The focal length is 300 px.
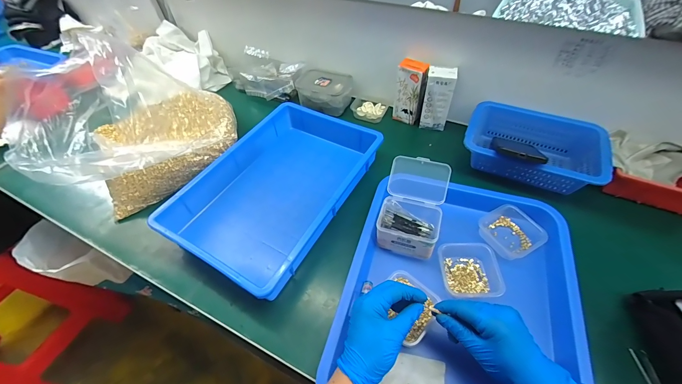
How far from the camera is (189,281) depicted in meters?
0.461

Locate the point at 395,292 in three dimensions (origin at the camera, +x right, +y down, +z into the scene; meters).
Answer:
(0.062, 0.114, 0.335)

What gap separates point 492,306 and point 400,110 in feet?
1.528

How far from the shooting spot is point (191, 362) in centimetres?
111.1

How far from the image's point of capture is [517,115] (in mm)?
594

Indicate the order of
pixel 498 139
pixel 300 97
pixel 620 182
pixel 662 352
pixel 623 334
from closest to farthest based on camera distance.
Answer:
pixel 662 352, pixel 623 334, pixel 620 182, pixel 498 139, pixel 300 97

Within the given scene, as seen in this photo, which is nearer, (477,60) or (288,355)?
(288,355)

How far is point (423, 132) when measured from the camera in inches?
27.10

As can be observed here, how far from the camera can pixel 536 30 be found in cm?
57.3

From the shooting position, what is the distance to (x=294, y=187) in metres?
0.573

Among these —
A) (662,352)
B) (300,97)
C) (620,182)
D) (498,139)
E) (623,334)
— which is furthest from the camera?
(300,97)

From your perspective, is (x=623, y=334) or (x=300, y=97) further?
(x=300, y=97)

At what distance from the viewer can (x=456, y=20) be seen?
0.732 metres

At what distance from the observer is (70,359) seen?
1.115m

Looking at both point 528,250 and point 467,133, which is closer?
point 528,250

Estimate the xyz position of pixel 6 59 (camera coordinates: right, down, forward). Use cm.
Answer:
(-106.6, -42.3, 94.5)

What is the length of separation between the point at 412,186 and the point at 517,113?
278 mm

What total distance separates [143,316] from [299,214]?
1.092 meters

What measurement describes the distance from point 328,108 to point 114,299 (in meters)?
1.150

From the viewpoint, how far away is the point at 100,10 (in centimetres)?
79.0

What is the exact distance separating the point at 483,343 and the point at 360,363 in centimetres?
13.3

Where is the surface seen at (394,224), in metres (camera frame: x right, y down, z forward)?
(0.087, 0.053, 0.484)

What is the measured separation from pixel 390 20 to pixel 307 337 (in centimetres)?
71.2
